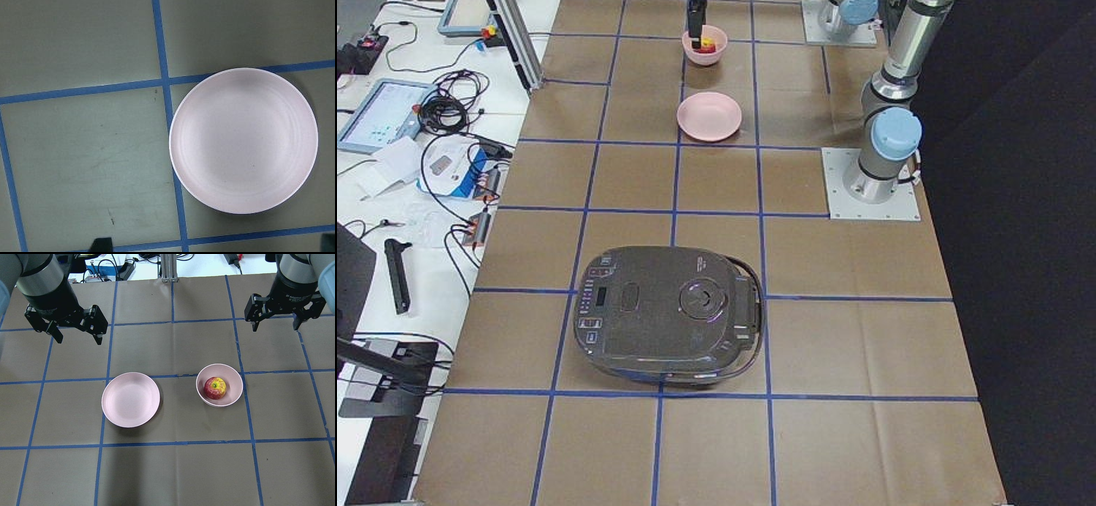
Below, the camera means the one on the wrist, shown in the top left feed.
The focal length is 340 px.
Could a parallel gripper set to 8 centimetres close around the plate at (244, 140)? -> No.
